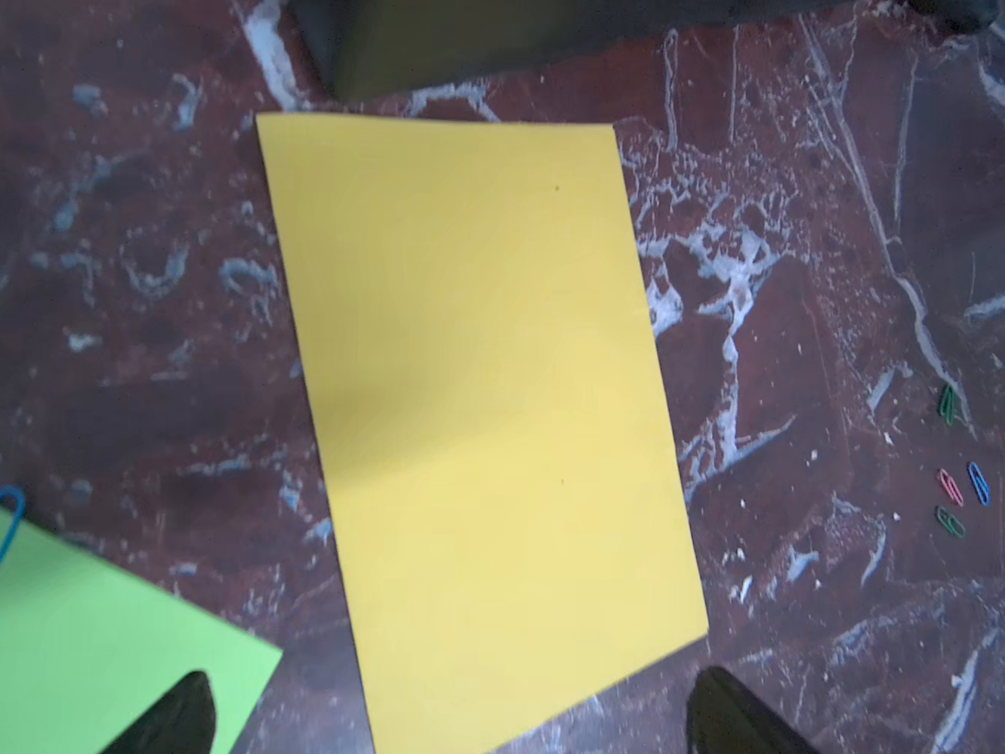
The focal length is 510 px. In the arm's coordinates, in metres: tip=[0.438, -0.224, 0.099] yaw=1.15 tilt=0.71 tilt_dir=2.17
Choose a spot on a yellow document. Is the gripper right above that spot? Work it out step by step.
Yellow document: at (478, 349)
Spot straight below the gripper: (357, 597)
Gap right in the picture ≈ 0.042 m
Gap up in the picture ≈ 0.079 m
Picture right, in the arm's axes = (cos(yaw), sin(yaw)) = (cos(1.15), sin(1.15)) = (0.408, 0.913)
Picture up, in the arm's axes = (-sin(yaw), cos(yaw)) = (-0.913, 0.408)
Move = gap right * picture right + gap up * picture up = 0.042 * (0.408, 0.913) + 0.079 * (-0.913, 0.408) = (-0.055, 0.071) m
Target = tip + move = (0.438, -0.224) + (-0.055, 0.071) = (0.383, -0.153) m
Length of the move = sqrt((-0.055)^2 + 0.071^2) = 0.090 m
Lined up (within 0.02 m)? 0.090 >= 0.02, so no
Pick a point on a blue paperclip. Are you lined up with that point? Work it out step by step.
Blue paperclip: at (10, 490)
Spot straight below the gripper: (357, 597)
Gap right in the picture ≈ -0.092 m
Gap up in the picture ≈ 0.033 m
Picture right, in the arm's axes = (cos(yaw), sin(yaw)) = (cos(1.15), sin(1.15)) = (0.408, 0.913)
Picture up, in the arm's axes = (-sin(yaw), cos(yaw)) = (-0.913, 0.408)
Move = gap right * picture right + gap up * picture up = -0.092 * (0.408, 0.913) + 0.033 * (-0.913, 0.408) = (-0.068, -0.071) m
Target = tip + move = (0.438, -0.224) + (-0.068, -0.071) = (0.370, -0.295) m
Length of the move = sqrt((-0.068)^2 + (-0.071)^2) = 0.098 m
Lined up (within 0.02 m)? 0.098 >= 0.02, so no
